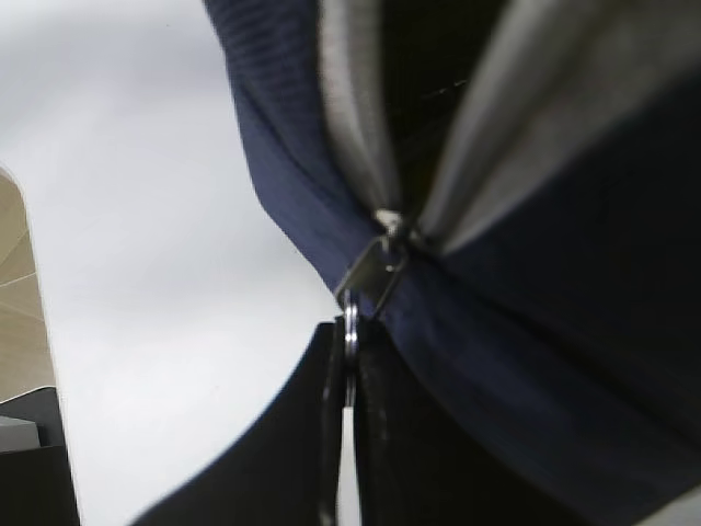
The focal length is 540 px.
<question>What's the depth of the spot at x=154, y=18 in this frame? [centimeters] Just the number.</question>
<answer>25.5</answer>
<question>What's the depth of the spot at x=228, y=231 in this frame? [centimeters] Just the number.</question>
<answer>19.8</answer>
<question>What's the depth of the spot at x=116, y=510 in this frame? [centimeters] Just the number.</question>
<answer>15.5</answer>
